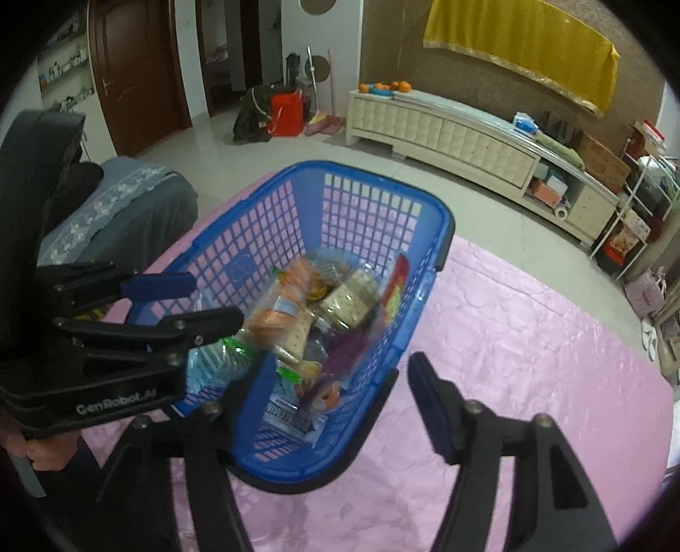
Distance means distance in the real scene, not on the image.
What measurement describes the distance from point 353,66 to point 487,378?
194.8cm

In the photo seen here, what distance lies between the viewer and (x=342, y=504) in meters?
0.174

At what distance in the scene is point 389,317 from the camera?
0.707 ft

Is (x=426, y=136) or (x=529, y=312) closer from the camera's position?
(x=529, y=312)

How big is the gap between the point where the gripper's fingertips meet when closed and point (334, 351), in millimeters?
94

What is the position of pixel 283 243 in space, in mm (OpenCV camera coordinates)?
(-66, -53, 288)

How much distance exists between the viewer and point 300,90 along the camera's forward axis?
137.5cm

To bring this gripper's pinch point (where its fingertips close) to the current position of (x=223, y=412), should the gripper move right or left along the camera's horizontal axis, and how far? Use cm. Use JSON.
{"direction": "left", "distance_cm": 4.0}

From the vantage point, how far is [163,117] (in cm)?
168.6

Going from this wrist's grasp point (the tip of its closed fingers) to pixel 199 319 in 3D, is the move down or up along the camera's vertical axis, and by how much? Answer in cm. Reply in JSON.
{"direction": "up", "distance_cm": 2.2}

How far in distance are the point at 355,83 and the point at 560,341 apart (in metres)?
1.916

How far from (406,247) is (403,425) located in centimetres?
18.4

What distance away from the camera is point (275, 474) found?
9.5 cm

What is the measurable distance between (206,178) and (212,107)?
1.658m

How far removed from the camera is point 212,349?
170 mm

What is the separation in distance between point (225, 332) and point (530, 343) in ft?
1.144

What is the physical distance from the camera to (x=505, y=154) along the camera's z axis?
1032 mm

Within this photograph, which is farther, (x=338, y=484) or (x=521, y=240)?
(x=521, y=240)

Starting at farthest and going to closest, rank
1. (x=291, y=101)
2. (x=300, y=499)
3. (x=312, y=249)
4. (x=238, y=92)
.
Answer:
(x=238, y=92), (x=291, y=101), (x=312, y=249), (x=300, y=499)

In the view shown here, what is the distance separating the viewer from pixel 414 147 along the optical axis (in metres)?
1.295

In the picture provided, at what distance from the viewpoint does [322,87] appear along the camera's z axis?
4.916 ft

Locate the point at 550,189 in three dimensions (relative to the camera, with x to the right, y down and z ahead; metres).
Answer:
(1.156, -0.552, 1.003)

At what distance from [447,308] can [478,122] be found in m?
1.249

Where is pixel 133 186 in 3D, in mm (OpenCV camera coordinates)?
(-559, -278, 492)

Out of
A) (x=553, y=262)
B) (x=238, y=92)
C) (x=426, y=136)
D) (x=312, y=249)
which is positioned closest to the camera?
(x=312, y=249)

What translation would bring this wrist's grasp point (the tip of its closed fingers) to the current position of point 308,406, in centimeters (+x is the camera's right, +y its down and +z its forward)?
(-2.7, 5.7, 6.1)

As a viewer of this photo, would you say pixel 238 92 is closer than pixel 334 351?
No
